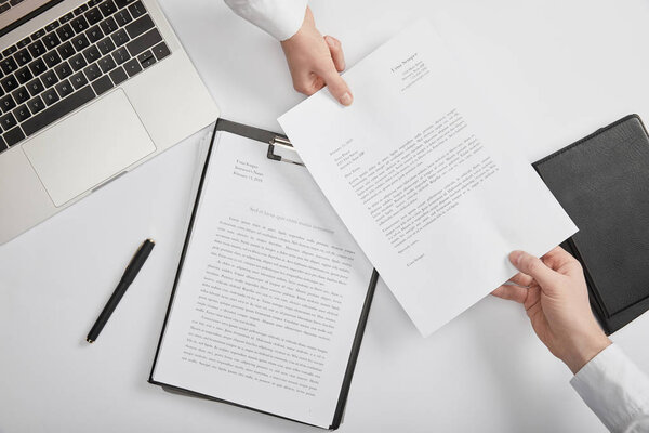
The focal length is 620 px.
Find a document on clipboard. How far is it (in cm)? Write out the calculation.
Pixel: (264, 287)
Endpoints: (253, 129), (275, 415)
Apparent size = √((275 − 253)² + (415 − 129)²) = 287 px
Physical size ≈ 32.8 cm
Distance from the camera = focal length × physical size / apparent size = 620 × 32.8 / 287 = 70.9 cm
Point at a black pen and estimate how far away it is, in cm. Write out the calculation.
Pixel: (121, 288)
Endpoints: (89, 342), (150, 239)
Apparent size = √((150 − 89)² + (342 − 239)²) = 120 px
Physical size ≈ 13.9 cm
Distance from the camera = focal length × physical size / apparent size = 620 × 13.9 / 120 = 71.8 cm
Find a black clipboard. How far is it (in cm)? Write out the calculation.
Pixel: (367, 303)
Endpoints: (224, 119), (300, 422)
Apparent size = √((300 − 224)² + (422 − 119)²) = 312 px
Physical size ≈ 36.0 cm
Distance from the camera = focal length × physical size / apparent size = 620 × 36.0 / 312 = 71.5 cm
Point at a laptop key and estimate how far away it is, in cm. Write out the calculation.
Pixel: (57, 110)
Endpoints: (24, 129), (92, 91)
Apparent size = √((92 − 24)² + (129 − 91)²) = 78 px
Physical size ≈ 8.9 cm
Distance from the camera = focal length × physical size / apparent size = 620 × 8.9 / 78 = 70.7 cm
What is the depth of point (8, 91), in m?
0.702
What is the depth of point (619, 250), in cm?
69.5
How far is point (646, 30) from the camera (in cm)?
72.6
